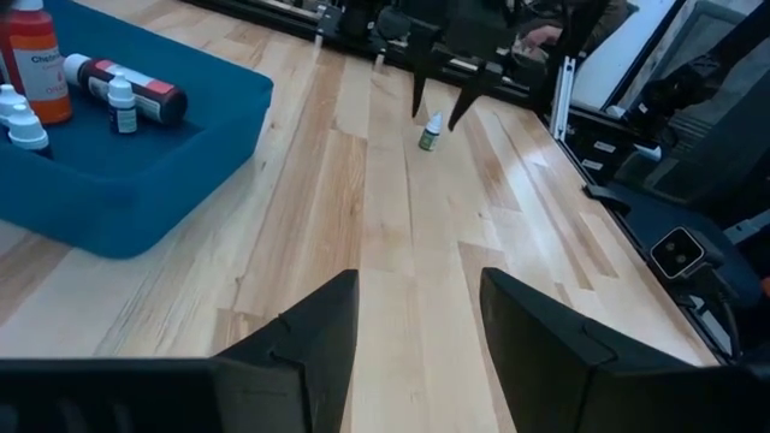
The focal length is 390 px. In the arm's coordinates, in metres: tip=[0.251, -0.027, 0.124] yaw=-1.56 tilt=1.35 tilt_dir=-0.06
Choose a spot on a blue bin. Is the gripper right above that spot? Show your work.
Blue bin: at (105, 197)
Spot straight below the gripper: below the image
Error right in the image ≈ -0.138 m
Error up in the image ≈ 0.086 m
Image right, in the arm's axes = (cos(yaw), sin(yaw)) = (cos(-1.56), sin(-1.56)) = (0.011, -1.000)
Image up, in the arm's axes = (-sin(yaw), cos(yaw)) = (1.000, 0.011)
Move = error right · image right + error up · image up = -0.138 · (0.011, -1.000) + 0.086 · (1.000, 0.011) = (0.084, 0.139) m
Goal = tip + move = (0.251, -0.027) + (0.084, 0.139) = (0.335, 0.112) m
Length of the move = √(0.084² + 0.139²) = 0.162 m
Lined up (within 0.02 m)? 0.162 ≥ 0.02, so no
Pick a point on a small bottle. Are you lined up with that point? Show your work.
Small bottle: at (428, 137)
Spot straight below the gripper: below the image
Error right in the image ≈ 0.066 m
Error up in the image ≈ 0.362 m
Image right, in the arm's axes = (cos(yaw), sin(yaw)) = (cos(-1.56), sin(-1.56)) = (0.011, -1.000)
Image up, in the arm's axes = (-sin(yaw), cos(yaw)) = (1.000, 0.011)
Move = error right · image right + error up · image up = 0.066 · (0.011, -1.000) + 0.362 · (1.000, 0.011) = (0.363, -0.062) m
Goal = tip + move = (0.251, -0.027) + (0.363, -0.062) = (0.614, -0.089) m
Length of the move = √(0.363² + (-0.062)²) = 0.368 m
Lined up (within 0.02 m)? 0.368 ≥ 0.02, so no
